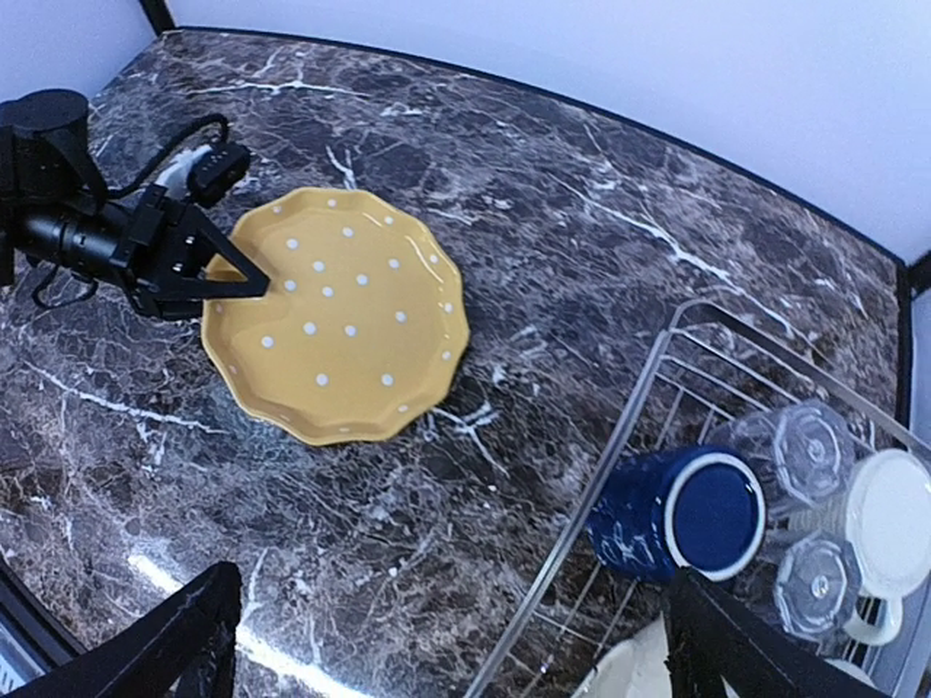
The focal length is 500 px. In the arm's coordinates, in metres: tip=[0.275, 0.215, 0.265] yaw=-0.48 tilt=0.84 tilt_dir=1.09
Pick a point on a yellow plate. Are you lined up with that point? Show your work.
Yellow plate: pixel (351, 348)
Where the gripper would land if lowered straight down: (456, 564)
Gap right in the picture ≈ -0.074 m
Gap up in the picture ≈ 0.148 m
Picture right, in the arm's axes = (cos(yaw), sin(yaw)) = (cos(-0.48), sin(-0.48)) = (0.887, -0.462)
Picture up, in the arm's axes = (-sin(yaw), cos(yaw)) = (0.462, 0.887)
Move = gap right × picture right + gap up × picture up = -0.074 × (0.887, -0.462) + 0.148 × (0.462, 0.887) = (0.003, 0.165) m
New position = tip + move = (0.275, 0.215) + (0.003, 0.165) = (0.278, 0.380) m
Distance to move = √(0.003² + 0.165²) = 0.165 m
Lined up (within 0.02 m)? 0.165 ≥ 0.02, so no
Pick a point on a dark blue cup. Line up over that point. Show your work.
Dark blue cup: pixel (687, 508)
Where the gripper would land if lowered straight down: (456, 564)
Gap right in the picture ≈ 0.120 m
Gap up in the picture ≈ 0.025 m
Picture right, in the arm's axes = (cos(yaw), sin(yaw)) = (cos(-0.48), sin(-0.48)) = (0.887, -0.462)
Picture up, in the arm's axes = (-sin(yaw), cos(yaw)) = (0.462, 0.887)
Move = gap right × picture right + gap up × picture up = 0.120 × (0.887, -0.462) + 0.025 × (0.462, 0.887) = (0.118, -0.033) m
New position = tip + move = (0.275, 0.215) + (0.118, -0.033) = (0.393, 0.182) m
Distance to move = √(0.118² + (-0.033)²) = 0.123 m
Already lined up (within 0.02 m)? 0.123 ≥ 0.02, so no
